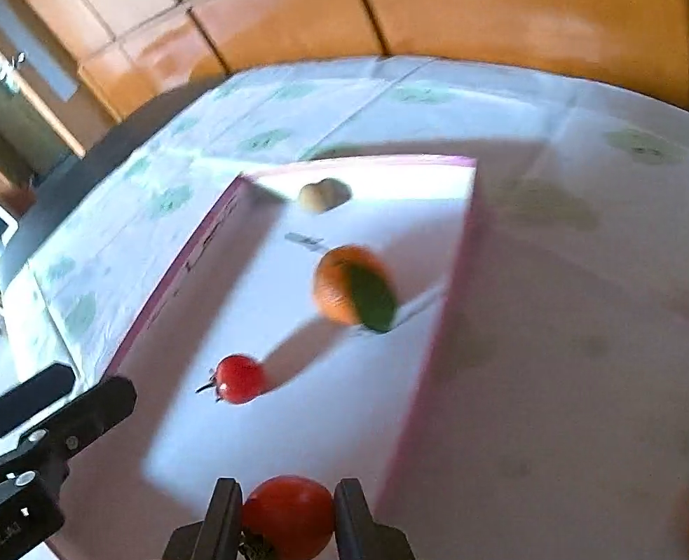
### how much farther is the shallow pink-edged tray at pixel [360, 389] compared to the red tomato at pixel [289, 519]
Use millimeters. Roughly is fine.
About 103 millimetres further away.

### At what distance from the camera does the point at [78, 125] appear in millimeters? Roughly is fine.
1751 millimetres.

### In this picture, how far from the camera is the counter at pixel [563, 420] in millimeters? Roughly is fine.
About 164 millimetres from the camera.

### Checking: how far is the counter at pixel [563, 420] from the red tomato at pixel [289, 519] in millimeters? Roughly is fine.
Estimated: 129 millimetres.

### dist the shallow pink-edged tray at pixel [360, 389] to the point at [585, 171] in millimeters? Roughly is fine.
215 millimetres or so.

